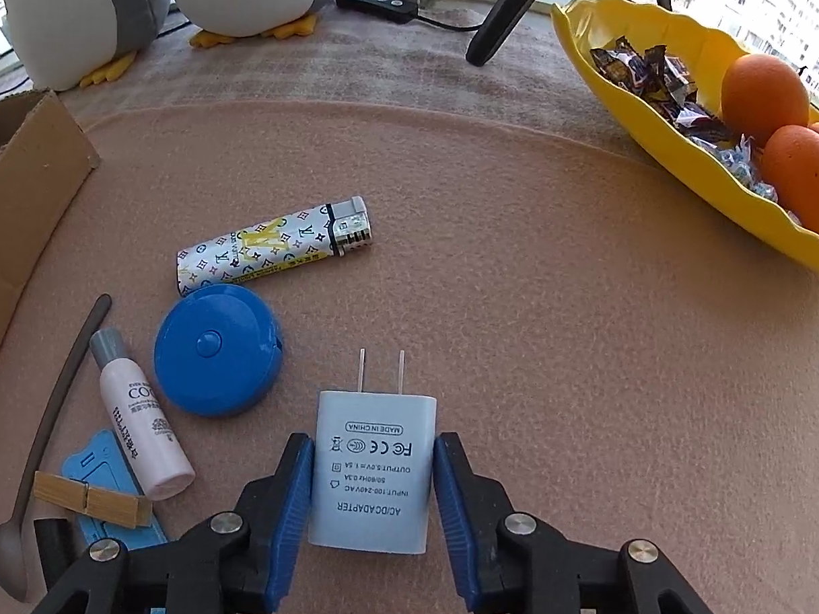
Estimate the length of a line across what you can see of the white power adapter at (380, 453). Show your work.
Actual size: about 3.2 cm
Opposite edges: (315, 448), (432, 458)
Size in pixels = sqrt((432 - 315)^2 + (458 - 448)^2) = 117 px
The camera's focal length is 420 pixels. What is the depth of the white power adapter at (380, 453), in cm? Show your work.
Distance = focal length * actual size / size in pixels = 420 * 3.2 / 117 = 11.5 cm
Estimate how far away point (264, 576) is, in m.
0.065
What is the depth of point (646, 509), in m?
0.119
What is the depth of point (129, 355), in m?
0.154
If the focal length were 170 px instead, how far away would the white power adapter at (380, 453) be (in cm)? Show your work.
Distance = focal length * actual size / size in pixels = 170 * 3.2 / 117 = 4.6 cm
